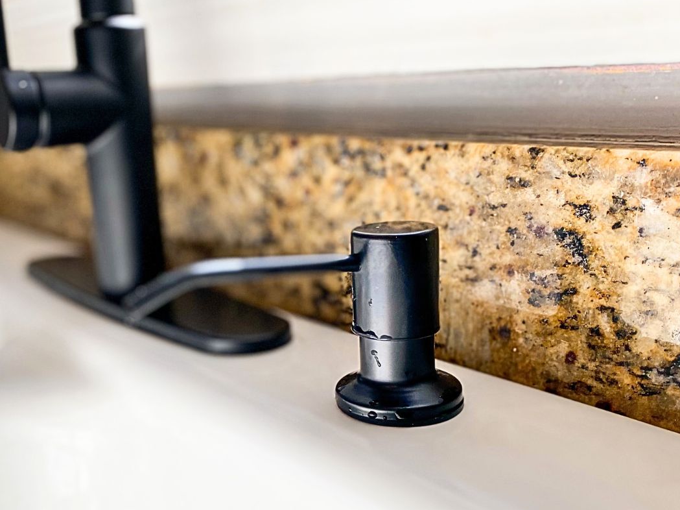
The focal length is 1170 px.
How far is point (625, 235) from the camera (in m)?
0.618
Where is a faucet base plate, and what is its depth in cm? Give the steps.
Pixel: (175, 317)
Endpoints: (28, 268), (285, 342)
Apparent span = √((285 − 28)² + (342 − 268)²) = 267 px
True span ≈ 17.5 cm
Depth = focal length × true span ÷ apparent span = 1170 × 17.5 ÷ 267 = 76.7 cm
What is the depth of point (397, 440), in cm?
60.6
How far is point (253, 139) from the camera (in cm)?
81.3
